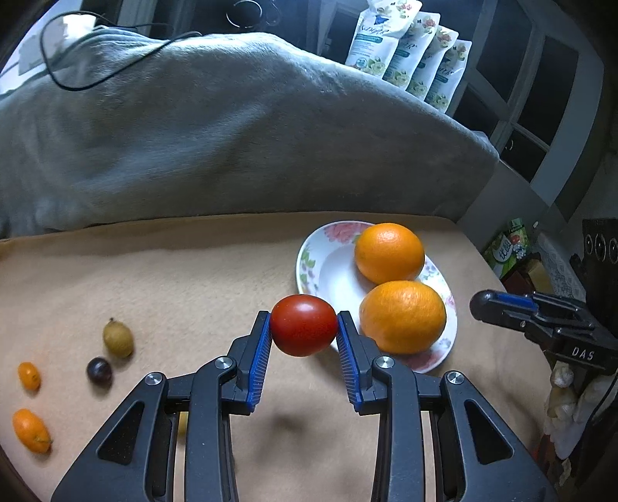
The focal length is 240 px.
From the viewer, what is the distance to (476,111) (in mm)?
1046

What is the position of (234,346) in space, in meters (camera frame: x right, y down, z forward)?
(-0.029, 0.037, 0.092)

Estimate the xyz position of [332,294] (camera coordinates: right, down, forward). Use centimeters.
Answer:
(2.7, 3.5, 21.9)

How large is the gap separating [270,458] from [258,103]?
0.266 metres

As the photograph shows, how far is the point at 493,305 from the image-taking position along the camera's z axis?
13.3cm

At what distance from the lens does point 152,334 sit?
0.499ft

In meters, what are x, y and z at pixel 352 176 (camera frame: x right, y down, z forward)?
(0.056, -0.093, 0.261)

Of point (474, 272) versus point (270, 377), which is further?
point (474, 272)

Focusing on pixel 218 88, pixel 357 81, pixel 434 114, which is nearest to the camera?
pixel 218 88

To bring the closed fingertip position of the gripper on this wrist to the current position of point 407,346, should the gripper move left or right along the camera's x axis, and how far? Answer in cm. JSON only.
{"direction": "right", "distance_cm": 7.6}

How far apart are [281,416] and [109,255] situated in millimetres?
215

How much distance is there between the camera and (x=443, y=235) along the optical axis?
365 millimetres

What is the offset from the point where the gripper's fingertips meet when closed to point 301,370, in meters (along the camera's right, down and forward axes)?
(-0.002, 0.053, 0.038)

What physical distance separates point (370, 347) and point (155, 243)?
217 millimetres

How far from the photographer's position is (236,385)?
0.235ft

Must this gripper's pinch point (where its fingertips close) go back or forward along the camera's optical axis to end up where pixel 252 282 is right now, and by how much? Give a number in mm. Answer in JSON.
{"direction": "forward", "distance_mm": 83}

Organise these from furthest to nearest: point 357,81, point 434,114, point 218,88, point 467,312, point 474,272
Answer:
point 474,272, point 467,312, point 434,114, point 357,81, point 218,88

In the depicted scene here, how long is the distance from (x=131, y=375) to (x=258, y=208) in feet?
0.647

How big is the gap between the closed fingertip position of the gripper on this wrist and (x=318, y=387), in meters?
0.073

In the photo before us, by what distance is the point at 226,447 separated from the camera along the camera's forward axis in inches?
1.75

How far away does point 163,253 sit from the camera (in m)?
0.202

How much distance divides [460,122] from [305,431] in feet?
5.634

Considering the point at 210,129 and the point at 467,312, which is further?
the point at 467,312

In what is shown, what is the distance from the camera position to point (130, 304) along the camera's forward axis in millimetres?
160

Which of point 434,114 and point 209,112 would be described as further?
point 434,114

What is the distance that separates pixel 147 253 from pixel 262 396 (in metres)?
0.168

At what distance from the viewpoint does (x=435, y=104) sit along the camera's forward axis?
39.0 centimetres
